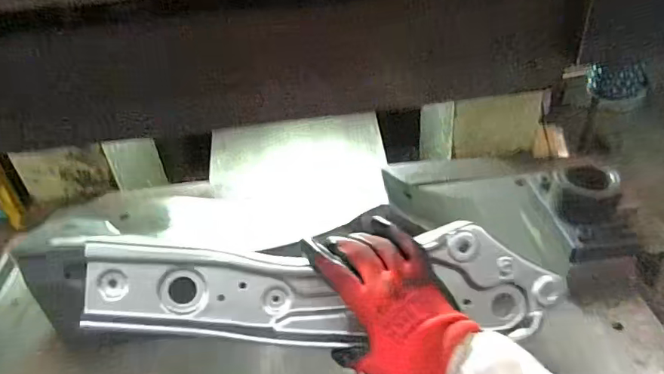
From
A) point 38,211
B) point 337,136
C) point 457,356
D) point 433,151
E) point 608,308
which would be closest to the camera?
point 457,356

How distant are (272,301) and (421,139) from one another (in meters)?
0.879

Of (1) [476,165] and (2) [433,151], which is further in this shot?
(2) [433,151]

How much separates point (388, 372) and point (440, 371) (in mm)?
46

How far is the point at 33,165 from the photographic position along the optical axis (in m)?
0.951

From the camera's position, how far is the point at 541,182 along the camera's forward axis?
0.631 meters

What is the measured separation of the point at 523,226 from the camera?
0.650 m

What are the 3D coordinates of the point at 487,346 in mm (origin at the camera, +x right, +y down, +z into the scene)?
(117, 119, 371)

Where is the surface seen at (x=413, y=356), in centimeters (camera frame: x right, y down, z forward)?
(6.4, 13.2, 38.7)

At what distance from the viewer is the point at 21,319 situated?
612 millimetres

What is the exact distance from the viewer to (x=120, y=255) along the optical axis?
0.430 m

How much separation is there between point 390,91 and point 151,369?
3.219ft

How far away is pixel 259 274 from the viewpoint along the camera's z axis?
17.84 inches

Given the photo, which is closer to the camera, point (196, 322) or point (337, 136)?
point (196, 322)

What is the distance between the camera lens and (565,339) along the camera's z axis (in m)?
0.536

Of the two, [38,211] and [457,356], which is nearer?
[457,356]

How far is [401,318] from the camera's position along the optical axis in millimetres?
390

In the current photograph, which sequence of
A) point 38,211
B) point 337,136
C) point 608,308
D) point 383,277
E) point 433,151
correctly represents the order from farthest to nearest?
point 337,136, point 433,151, point 38,211, point 608,308, point 383,277

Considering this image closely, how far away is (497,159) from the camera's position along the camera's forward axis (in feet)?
3.316

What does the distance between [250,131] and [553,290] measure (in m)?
1.022

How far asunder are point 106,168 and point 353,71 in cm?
70.7

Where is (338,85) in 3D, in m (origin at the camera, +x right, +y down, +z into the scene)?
(0.018, -0.289, 1.416)

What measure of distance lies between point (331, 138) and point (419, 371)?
3.179 ft
